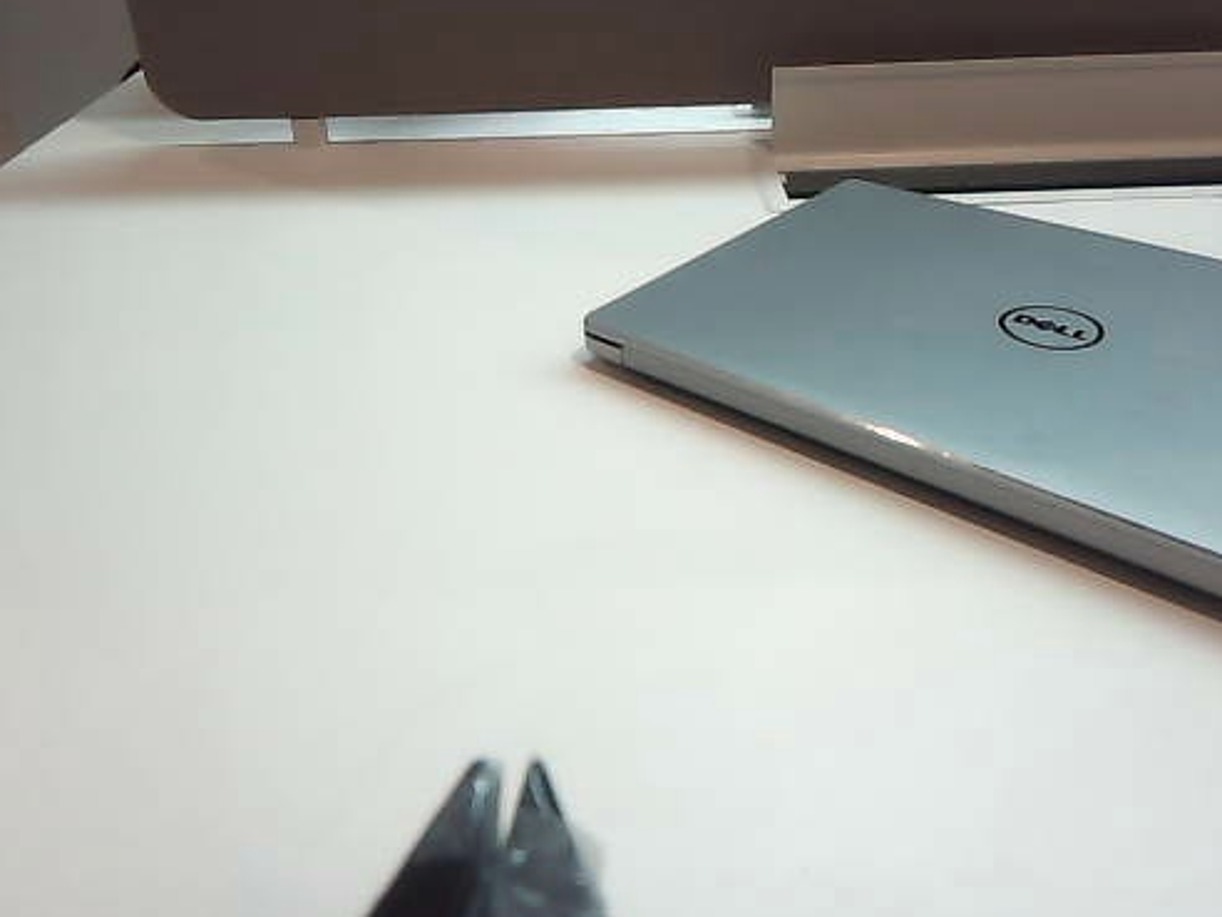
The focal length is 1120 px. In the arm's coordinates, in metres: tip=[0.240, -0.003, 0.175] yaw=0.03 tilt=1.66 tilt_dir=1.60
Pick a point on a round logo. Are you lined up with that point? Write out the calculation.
Round logo: at (1049, 326)
Going straight down, the gripper lands: below the image
Gap right in the image ≈ 0.178 m
Gap up in the image ≈ 0.363 m
Image right, in the arm's axes = (cos(yaw), sin(yaw)) = (cos(0.03), sin(0.03)) = (1.000, 0.030)
Image up, in the arm's axes = (-sin(yaw), cos(yaw)) = (-0.030, 1.000)
Move = gap right · image right + gap up · image up = 0.178 · (1.000, 0.030) + 0.363 · (-0.030, 1.000) = (0.167, 0.368) m
New position = tip + move = (0.240, -0.003) + (0.167, 0.368) = (0.407, 0.365) m
Distance to move = √(0.167² + 0.368²) = 0.404 m
Lined up (within 0.02 m)? 0.404 ≥ 0.02, so no
